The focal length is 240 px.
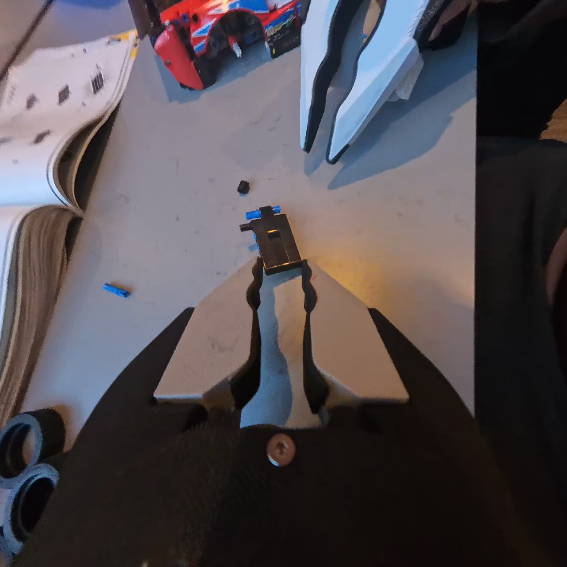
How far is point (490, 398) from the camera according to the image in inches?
7.43

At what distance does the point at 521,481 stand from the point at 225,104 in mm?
387

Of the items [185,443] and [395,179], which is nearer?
[185,443]

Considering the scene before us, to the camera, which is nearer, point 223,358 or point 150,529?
point 150,529

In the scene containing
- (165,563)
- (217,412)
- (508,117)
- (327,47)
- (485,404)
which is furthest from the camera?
(508,117)

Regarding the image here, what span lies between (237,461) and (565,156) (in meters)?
0.37

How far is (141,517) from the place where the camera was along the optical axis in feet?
0.14

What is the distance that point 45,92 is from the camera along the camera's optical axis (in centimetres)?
30.1

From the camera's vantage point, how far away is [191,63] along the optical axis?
0.22 metres

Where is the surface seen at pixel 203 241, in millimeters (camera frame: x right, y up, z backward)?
(-62, 33, -186)

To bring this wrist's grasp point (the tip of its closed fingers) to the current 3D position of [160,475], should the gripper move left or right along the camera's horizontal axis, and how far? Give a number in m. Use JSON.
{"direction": "left", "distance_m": 0.024}

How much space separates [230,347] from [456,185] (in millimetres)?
173

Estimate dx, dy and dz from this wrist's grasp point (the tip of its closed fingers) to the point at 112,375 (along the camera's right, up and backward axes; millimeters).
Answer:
(-122, -80, -18)

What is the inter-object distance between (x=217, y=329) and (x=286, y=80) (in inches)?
9.52

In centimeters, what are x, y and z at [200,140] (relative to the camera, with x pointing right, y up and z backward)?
(-7.6, 13.2, -21.9)

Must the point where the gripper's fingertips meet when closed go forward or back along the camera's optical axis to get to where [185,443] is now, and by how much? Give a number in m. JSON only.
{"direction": "back", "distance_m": 0.102}

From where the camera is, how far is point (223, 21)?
8.49 inches

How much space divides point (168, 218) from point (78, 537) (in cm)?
19.8

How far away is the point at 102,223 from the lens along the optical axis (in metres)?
0.21

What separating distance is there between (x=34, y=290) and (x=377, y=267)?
258mm

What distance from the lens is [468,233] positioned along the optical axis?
5.69 inches

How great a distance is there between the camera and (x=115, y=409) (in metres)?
0.06

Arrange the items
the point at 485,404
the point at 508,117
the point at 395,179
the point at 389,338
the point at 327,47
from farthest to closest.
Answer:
1. the point at 508,117
2. the point at 485,404
3. the point at 395,179
4. the point at 327,47
5. the point at 389,338

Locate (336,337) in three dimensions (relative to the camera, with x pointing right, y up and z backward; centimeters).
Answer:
(1.8, -1.8, -8.1)

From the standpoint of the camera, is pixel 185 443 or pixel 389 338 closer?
pixel 185 443

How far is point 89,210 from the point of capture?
224 millimetres

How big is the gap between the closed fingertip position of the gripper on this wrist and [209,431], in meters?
0.11
